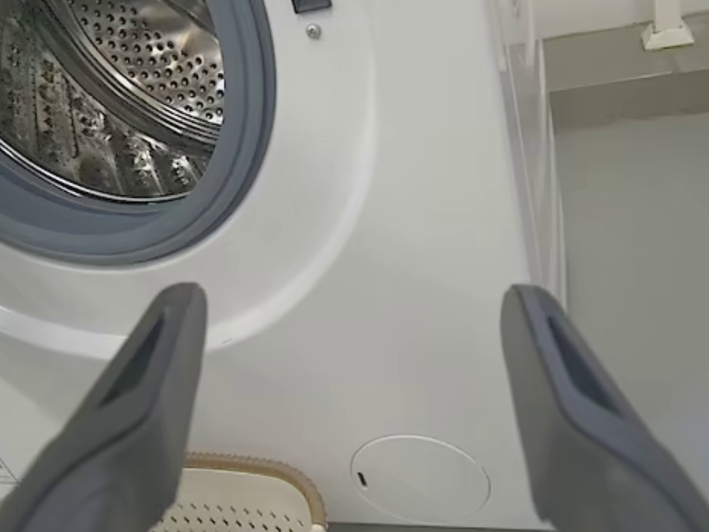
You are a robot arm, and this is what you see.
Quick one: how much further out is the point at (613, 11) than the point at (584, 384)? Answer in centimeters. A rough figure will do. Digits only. 107
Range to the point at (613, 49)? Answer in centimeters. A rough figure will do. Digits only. 114
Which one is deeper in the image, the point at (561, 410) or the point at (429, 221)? point at (429, 221)
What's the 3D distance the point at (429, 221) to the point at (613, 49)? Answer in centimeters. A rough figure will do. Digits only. 85
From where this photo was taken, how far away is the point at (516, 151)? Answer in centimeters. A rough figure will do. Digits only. 41
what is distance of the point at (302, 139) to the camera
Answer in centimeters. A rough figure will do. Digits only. 44
